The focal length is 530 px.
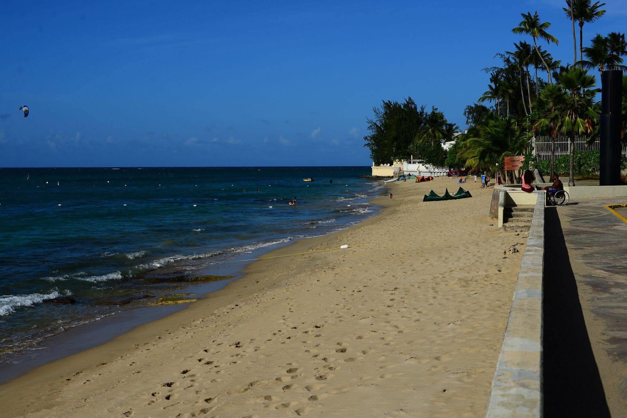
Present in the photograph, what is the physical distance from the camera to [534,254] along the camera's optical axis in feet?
28.0

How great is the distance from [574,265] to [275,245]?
1559 cm

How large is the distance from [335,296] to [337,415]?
19.9ft

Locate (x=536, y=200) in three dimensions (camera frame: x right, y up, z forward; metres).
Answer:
(7.29, 0.29, 17.31)

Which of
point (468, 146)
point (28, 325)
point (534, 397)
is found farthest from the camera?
point (468, 146)

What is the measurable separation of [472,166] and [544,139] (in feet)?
28.9

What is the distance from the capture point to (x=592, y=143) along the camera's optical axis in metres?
39.0

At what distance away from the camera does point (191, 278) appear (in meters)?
16.6

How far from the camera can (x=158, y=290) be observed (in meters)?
15.4

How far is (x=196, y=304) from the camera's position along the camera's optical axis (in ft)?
43.5

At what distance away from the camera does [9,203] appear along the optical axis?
60.8 m

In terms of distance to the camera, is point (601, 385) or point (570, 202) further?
point (570, 202)

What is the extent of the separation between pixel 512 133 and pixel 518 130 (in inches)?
21.7

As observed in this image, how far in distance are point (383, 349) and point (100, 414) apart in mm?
3575

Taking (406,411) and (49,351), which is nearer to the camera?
(406,411)

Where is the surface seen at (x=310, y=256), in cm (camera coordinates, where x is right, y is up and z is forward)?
(-9, -169, 1895)

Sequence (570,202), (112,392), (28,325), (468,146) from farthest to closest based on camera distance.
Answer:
(468,146) > (570,202) > (28,325) > (112,392)

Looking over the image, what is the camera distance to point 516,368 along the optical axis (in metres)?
3.82

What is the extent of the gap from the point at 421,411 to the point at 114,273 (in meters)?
15.3

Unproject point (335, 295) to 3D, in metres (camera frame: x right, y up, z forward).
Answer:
(0.45, -1.80, 10.98)

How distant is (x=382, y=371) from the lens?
580cm

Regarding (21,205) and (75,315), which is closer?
(75,315)

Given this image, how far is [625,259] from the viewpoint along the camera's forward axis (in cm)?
951
